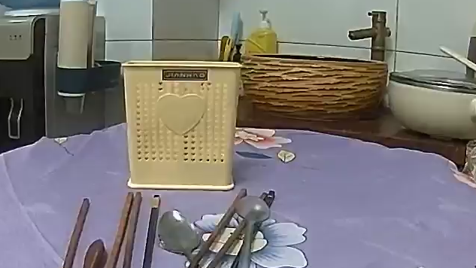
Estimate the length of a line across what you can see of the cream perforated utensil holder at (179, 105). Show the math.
Real span ≈ 13.1 cm
Edge pixels: (127, 124), (235, 126)
Span in the image = sqrt((235 - 127)^2 + (126 - 124)^2) = 108 px
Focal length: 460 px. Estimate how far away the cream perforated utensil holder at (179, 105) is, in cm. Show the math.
Distance = focal length * real span / span in the image = 460 * 13.1 / 108 = 55.8 cm
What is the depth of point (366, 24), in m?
1.327
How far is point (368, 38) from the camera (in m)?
1.230
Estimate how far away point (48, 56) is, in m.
1.060
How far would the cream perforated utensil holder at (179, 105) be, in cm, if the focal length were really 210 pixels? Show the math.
Distance = focal length * real span / span in the image = 210 * 13.1 / 108 = 25.5 cm
